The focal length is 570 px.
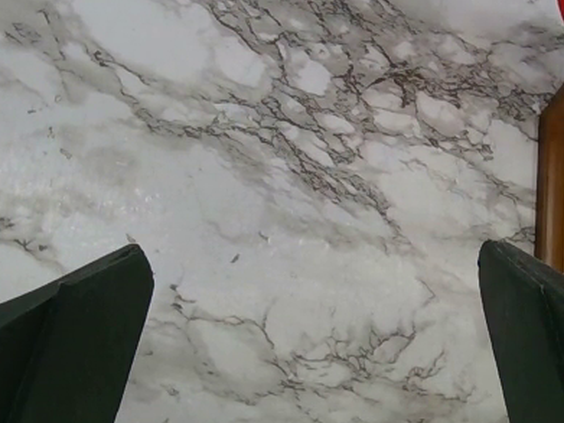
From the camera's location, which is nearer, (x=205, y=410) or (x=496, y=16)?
(x=205, y=410)

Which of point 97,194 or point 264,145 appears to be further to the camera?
point 264,145

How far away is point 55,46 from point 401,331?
24.8cm

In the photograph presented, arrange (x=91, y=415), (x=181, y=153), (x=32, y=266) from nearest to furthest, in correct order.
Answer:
(x=91, y=415), (x=32, y=266), (x=181, y=153)

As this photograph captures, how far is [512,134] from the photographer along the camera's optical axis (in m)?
0.38

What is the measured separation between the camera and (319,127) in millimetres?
336

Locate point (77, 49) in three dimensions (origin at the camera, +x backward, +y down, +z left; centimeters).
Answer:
(-30.0, -8.4, 10.6)

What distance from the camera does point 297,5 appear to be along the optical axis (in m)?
0.34

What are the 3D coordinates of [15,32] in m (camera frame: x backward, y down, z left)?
(-0.293, -0.090, 0.133)

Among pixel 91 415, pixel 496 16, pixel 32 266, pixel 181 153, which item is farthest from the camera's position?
pixel 496 16

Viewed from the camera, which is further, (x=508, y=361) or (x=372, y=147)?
(x=372, y=147)

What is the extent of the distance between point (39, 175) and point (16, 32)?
73 mm

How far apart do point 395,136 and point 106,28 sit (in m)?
0.18

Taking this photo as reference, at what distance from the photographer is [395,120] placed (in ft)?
1.15

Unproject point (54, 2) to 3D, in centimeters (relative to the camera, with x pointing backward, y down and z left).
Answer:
(-29.9, -10.8, 11.7)

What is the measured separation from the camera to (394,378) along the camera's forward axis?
13.23 inches

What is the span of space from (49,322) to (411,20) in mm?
322

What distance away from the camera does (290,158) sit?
329mm

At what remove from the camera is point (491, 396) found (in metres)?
0.35

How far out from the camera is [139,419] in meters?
0.29

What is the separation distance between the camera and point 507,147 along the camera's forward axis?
0.38 metres

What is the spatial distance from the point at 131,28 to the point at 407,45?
0.17 m

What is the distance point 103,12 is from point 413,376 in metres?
0.27
